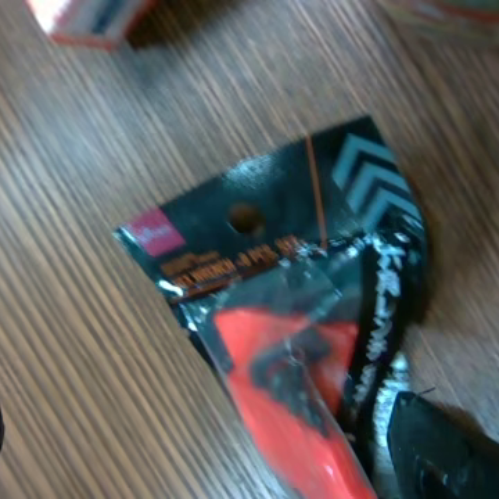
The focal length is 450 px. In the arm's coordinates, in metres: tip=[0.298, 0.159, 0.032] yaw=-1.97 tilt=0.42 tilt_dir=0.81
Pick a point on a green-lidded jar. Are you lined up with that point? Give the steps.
Green-lidded jar: at (484, 21)
Where the gripper would land: (255, 325)
Error right in the picture: about 0.047 m
Error up in the picture: about 0.079 m
Picture right, in the arm's axes = (cos(yaw), sin(yaw)) = (cos(-1.97), sin(-1.97)) = (-0.389, -0.921)
Picture up, in the arm's axes = (-sin(yaw), cos(yaw)) = (0.921, -0.389)
Move = error right * picture right + error up * picture up = 0.047 * (-0.389, -0.921) + 0.079 * (0.921, -0.389) = (0.054, -0.074) m
New position = tip + move = (0.298, 0.159) + (0.054, -0.074) = (0.352, 0.085) m
Length of the move = sqrt(0.054^2 + (-0.074)^2) = 0.092 m
Lined up (within 0.02 m)? 0.092 >= 0.02, so no
